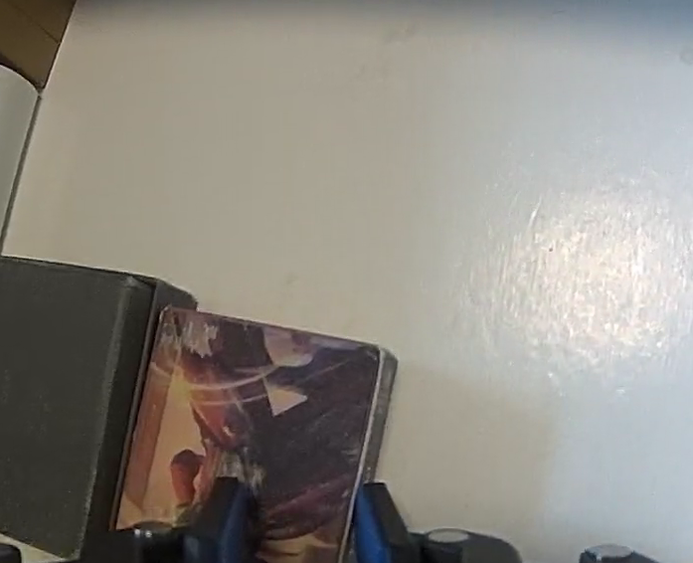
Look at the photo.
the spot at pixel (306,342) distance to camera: 7 inches
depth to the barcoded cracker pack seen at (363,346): not found
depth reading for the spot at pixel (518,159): 8 inches
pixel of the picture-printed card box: (266,439)
